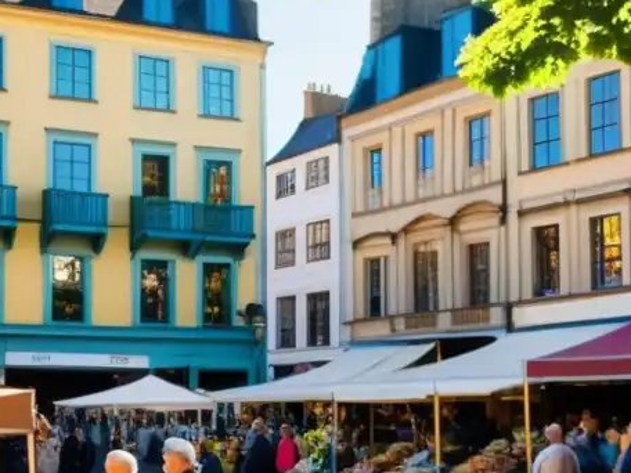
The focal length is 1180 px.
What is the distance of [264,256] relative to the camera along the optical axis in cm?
3469

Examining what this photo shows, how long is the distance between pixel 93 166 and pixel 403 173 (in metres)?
8.53

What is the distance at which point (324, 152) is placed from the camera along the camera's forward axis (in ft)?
136

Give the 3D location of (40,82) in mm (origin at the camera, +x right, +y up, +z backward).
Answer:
(-7471, 4212, -31936)

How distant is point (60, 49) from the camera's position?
32.3m

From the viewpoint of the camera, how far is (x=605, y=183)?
26.6m

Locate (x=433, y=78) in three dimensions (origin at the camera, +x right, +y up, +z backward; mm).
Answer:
(3179, 4289, -33250)

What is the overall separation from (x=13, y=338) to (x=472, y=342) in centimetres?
1190

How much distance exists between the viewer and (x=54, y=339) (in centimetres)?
3108

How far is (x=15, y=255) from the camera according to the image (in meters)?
30.9

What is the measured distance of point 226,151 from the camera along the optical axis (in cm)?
3434

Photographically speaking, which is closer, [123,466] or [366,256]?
[123,466]

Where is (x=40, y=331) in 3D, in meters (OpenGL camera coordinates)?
(-7.31, -2.50, -30.80)

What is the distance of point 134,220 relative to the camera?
3247cm

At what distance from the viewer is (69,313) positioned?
31587 mm

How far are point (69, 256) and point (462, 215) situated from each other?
10.5m

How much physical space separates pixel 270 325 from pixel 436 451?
23.7 metres

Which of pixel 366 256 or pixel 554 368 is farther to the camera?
pixel 366 256

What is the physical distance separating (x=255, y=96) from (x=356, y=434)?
13.3 meters

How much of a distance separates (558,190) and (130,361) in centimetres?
1221

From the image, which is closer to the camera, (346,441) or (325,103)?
(346,441)

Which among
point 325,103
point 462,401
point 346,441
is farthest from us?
point 325,103

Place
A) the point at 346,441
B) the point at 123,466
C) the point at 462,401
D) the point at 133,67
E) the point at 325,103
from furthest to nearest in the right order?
the point at 325,103 → the point at 133,67 → the point at 462,401 → the point at 346,441 → the point at 123,466
